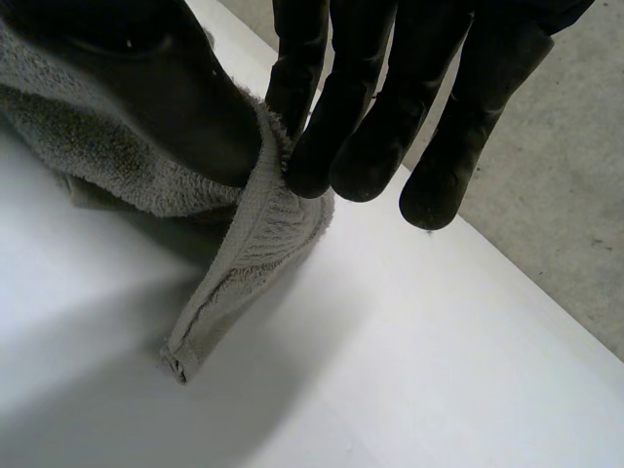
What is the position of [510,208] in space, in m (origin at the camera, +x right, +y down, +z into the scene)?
(0.329, -0.037, 0.623)

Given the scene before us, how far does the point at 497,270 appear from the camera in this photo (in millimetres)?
551

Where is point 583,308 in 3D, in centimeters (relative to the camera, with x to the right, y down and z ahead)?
(43.0, 12.2, 59.4)

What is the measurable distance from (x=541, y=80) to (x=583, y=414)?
45.7 cm

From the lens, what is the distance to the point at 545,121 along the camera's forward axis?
1.894 feet

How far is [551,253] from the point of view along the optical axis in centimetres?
60.4

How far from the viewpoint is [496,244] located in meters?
0.640

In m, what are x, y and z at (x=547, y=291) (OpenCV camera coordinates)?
(0.385, 0.097, 0.614)

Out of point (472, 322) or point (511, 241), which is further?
point (511, 241)

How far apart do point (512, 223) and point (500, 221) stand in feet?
0.058

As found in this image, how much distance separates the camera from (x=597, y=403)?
16.60 inches

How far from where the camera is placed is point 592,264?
0.579 meters

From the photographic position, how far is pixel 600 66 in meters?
0.533

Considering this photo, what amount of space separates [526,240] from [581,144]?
6.37 inches

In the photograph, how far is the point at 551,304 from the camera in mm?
587

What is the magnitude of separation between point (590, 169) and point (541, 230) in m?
0.111

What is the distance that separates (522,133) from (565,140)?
0.061 meters

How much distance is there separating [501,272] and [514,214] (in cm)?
12.1

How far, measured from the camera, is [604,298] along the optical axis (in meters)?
0.578

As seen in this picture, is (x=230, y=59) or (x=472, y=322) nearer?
(x=472, y=322)
